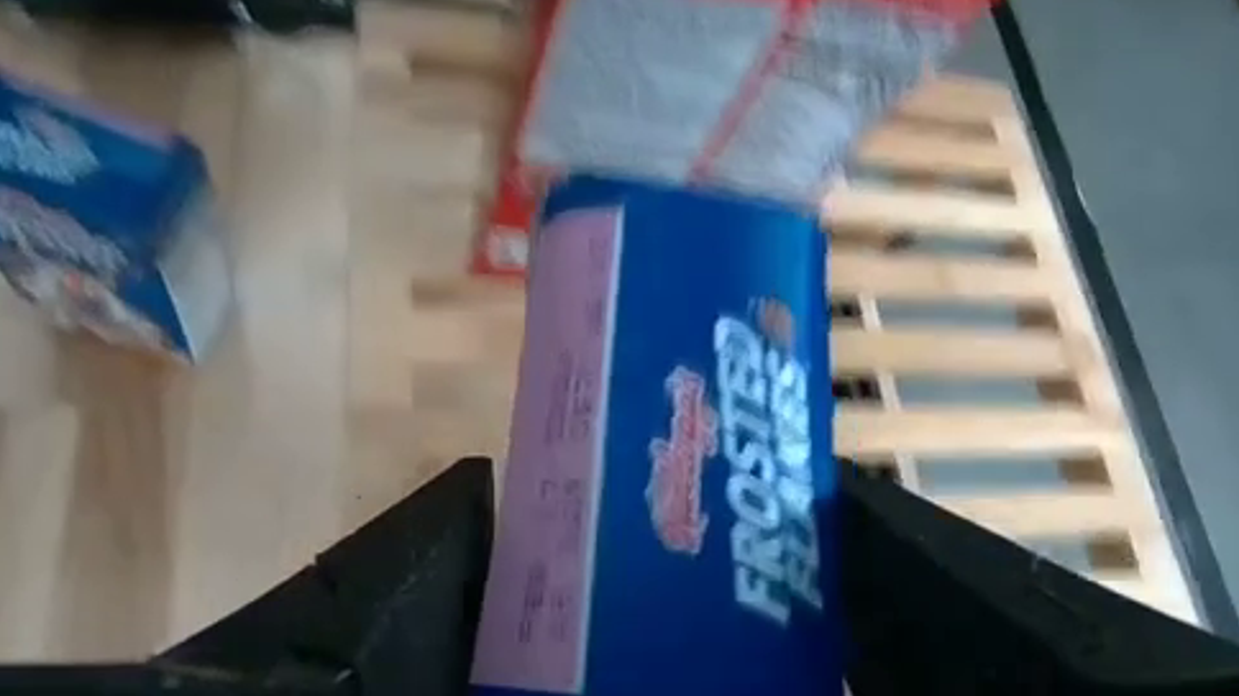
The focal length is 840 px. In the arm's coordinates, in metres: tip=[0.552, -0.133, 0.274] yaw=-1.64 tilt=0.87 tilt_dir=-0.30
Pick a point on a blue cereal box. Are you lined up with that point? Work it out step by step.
Blue cereal box: at (679, 487)
Spot straight below the gripper: (666, 485)
Error right in the picture ≈ -0.006 m
Error up in the picture ≈ -0.007 m
Picture right, in the arm's axes = (cos(yaw), sin(yaw)) = (cos(-1.64), sin(-1.64)) = (-0.069, -0.998)
Picture up, in the arm's axes = (-sin(yaw), cos(yaw)) = (0.998, -0.069)
Move = error right · picture right + error up · picture up = -0.006 · (-0.069, -0.998) + (-0.007) · (0.998, -0.069) = (-0.007, 0.006) m
Target = tip + move = (0.552, -0.133) + (-0.007, 0.006) = (0.545, -0.127) m
Length of the move = √((-0.007)² + 0.006²) = 0.009 m
Lined up (within 0.02 m)? 0.009 < 0.02, so yes
